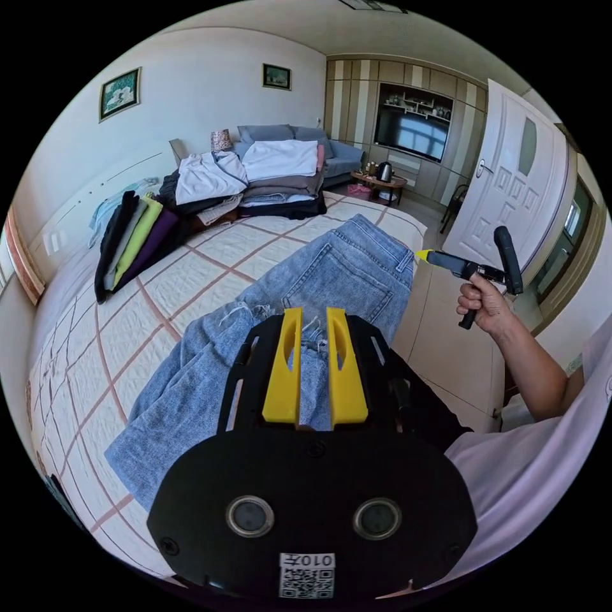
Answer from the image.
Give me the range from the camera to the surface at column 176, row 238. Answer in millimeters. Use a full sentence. Along the camera's viewing axis, the surface at column 176, row 238 is 599 mm out.
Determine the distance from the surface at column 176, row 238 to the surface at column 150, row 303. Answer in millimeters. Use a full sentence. The Euclidean distance from the surface at column 176, row 238 to the surface at column 150, row 303 measures 323 mm.
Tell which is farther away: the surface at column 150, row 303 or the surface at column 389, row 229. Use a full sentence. Between the surface at column 150, row 303 and the surface at column 389, row 229, the greater distance from the camera belongs to the surface at column 389, row 229.
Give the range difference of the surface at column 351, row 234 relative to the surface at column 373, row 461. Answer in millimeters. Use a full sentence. The difference in camera distance, the surface at column 351, row 234 minus the surface at column 373, row 461, is 449 mm.
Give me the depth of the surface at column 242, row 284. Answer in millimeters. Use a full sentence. The camera is separated from the surface at column 242, row 284 by 491 mm.
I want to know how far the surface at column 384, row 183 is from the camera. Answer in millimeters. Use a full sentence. The z-distance from the camera to the surface at column 384, row 183 is 2240 mm.
